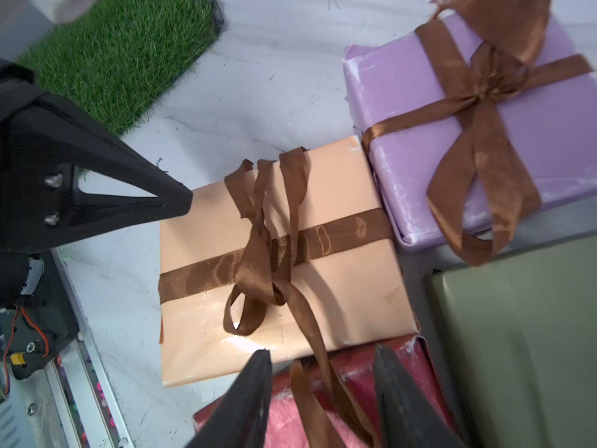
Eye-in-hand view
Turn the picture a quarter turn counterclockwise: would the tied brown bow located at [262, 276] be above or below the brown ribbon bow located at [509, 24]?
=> Below
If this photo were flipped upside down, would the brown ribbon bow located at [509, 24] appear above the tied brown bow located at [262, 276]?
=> No
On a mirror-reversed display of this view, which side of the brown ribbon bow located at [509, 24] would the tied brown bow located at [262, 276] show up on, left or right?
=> Right
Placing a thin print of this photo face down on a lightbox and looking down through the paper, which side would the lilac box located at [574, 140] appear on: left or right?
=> Left
